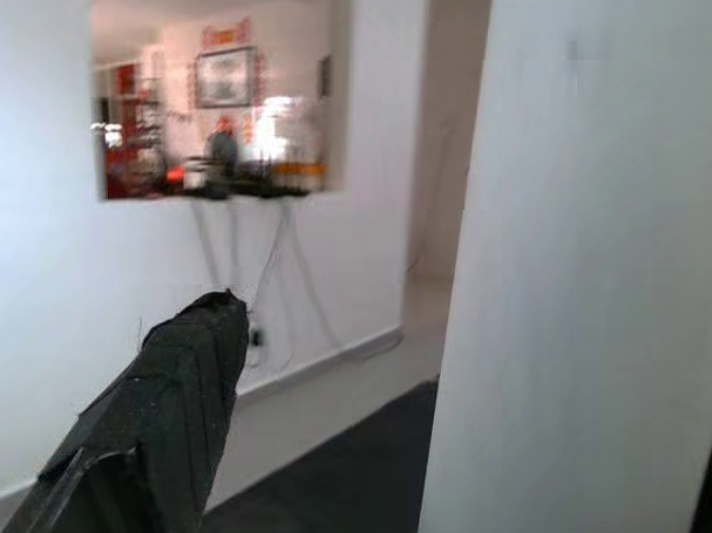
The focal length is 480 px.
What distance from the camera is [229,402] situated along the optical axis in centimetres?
8.8

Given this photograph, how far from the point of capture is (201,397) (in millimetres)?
77

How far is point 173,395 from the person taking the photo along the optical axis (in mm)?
70

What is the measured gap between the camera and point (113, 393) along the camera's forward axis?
0.071 m

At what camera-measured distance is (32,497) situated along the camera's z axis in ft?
0.210

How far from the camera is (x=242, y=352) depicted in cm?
9.7

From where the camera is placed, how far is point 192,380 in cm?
7.5

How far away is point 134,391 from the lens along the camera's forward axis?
0.227 feet

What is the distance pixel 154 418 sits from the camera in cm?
6.5

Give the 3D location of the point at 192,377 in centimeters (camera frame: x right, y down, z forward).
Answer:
(-2.6, 1.8, 7.6)
